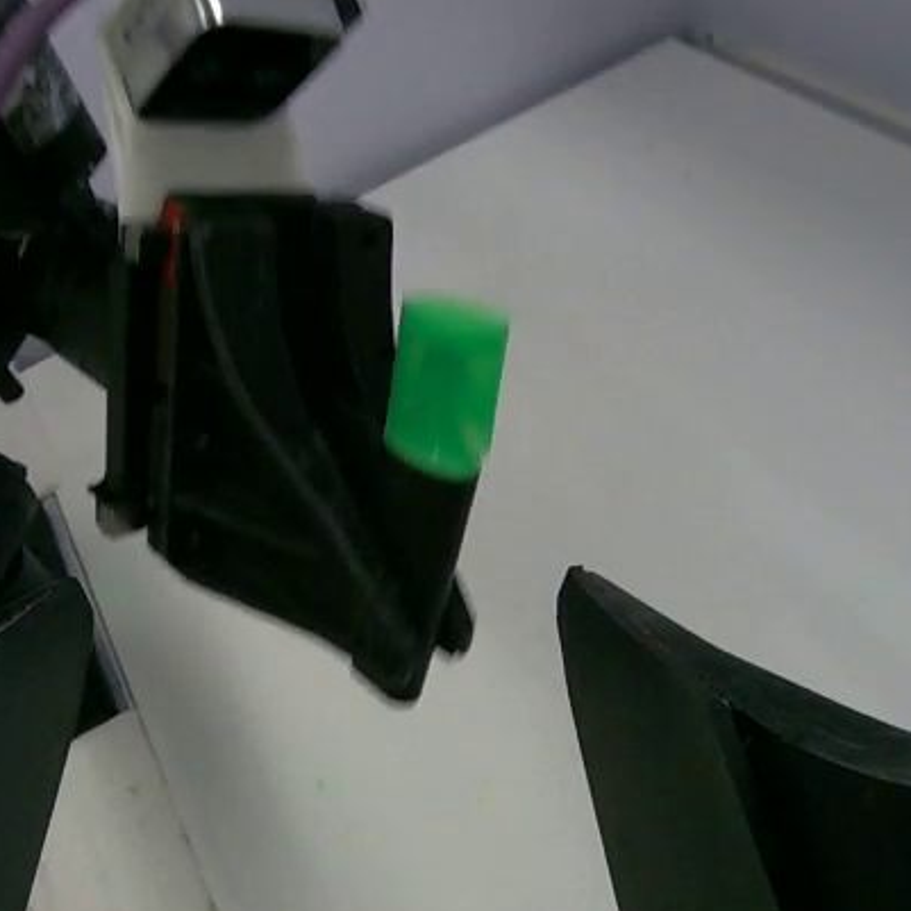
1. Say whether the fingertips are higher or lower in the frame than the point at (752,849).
Higher.
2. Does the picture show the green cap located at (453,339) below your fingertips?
No.
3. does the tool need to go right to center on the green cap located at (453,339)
Yes.
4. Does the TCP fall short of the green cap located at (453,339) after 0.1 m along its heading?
No.
